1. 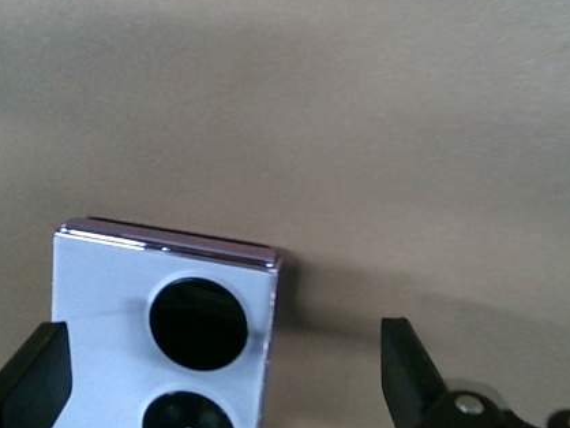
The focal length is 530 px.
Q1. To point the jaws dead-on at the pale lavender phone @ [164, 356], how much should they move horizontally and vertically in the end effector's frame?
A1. 2.0 cm to the left, 0.9 cm down

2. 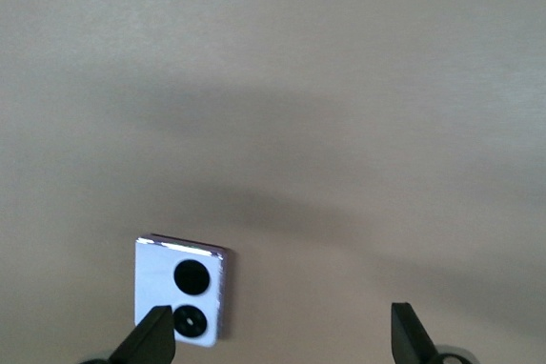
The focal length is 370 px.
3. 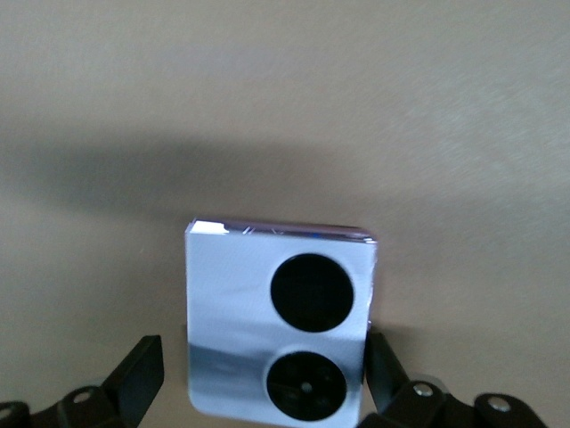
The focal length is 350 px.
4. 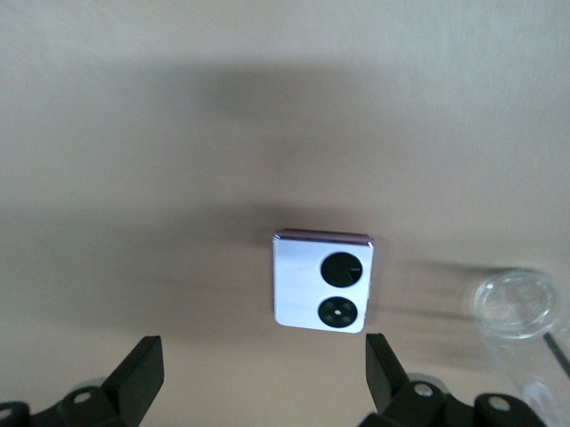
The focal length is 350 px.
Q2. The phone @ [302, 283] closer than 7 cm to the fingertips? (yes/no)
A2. No

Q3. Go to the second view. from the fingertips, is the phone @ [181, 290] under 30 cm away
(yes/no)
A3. Yes

